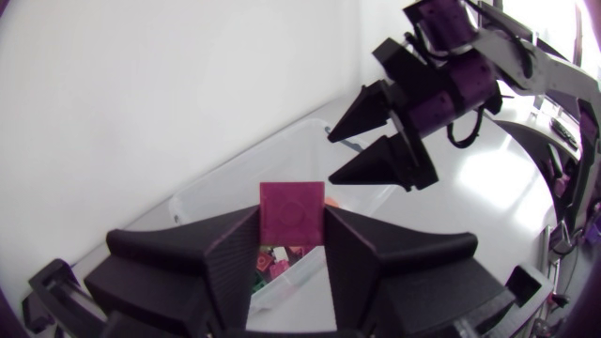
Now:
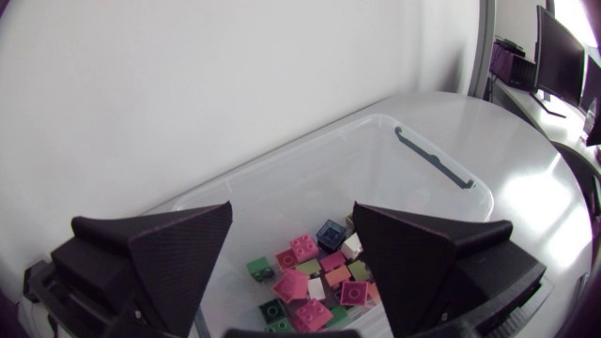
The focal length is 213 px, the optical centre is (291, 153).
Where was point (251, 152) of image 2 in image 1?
[216, 159]
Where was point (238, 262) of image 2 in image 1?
hidden
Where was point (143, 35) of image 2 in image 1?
[121, 67]
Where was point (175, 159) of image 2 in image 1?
[153, 172]
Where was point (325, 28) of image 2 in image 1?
[270, 48]
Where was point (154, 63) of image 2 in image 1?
[132, 91]
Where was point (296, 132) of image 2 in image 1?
[252, 138]
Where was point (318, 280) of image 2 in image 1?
[282, 248]
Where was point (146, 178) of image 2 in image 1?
[131, 192]
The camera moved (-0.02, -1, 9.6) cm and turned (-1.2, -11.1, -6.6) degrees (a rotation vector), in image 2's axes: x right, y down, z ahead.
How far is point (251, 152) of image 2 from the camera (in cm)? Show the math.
Same point in image 1: (216, 159)
Lens distortion: small
With the camera's turn undone = (216, 159) rotated by (1.2, 11.1, 6.6) degrees = (260, 148)
Parallax in x = 260 - 251 = 9 px, too small to triangulate
Depth by eye ~ 51.2 cm
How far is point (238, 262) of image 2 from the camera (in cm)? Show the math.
Same point in image 1: hidden, so can't triangulate
Depth by eye ~ 26.2 cm
